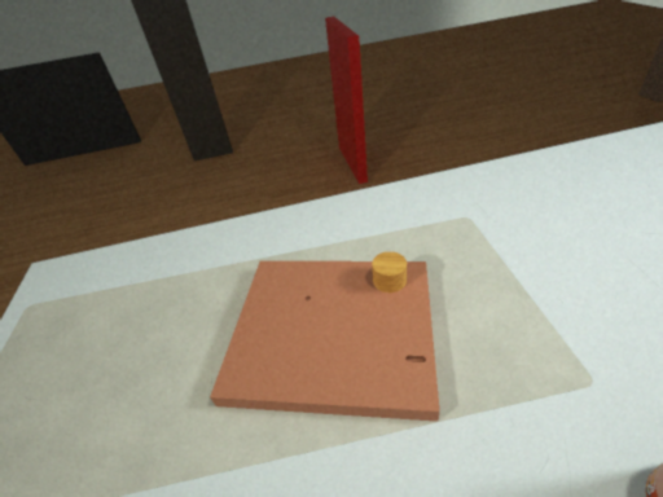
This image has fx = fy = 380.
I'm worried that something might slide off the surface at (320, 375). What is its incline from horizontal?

approx. 0 degrees

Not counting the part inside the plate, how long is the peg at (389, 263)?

approx. 2.8 centimetres

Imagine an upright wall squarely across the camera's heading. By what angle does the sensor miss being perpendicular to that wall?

approx. 49 degrees

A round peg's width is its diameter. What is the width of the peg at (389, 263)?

approx. 3.8 centimetres

